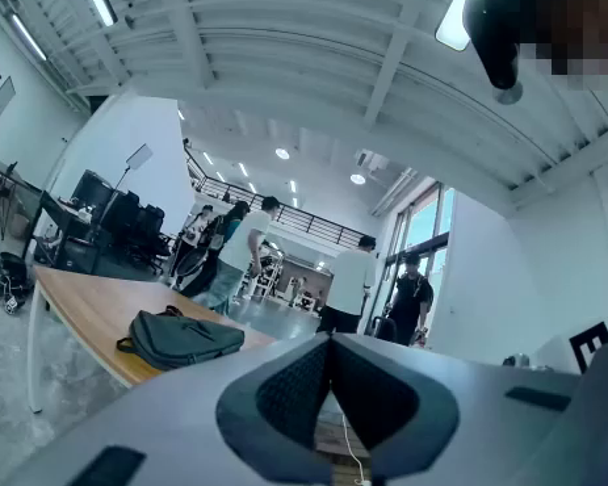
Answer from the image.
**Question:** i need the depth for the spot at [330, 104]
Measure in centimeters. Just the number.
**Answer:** 181.8

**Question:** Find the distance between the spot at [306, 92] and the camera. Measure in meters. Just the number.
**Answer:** 1.814

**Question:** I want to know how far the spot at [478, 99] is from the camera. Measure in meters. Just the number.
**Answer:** 1.030

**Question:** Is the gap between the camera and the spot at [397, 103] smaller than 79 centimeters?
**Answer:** Nope

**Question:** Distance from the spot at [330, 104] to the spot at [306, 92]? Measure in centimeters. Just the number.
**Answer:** 29.3

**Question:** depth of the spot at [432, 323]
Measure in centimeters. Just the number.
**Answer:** 260.8

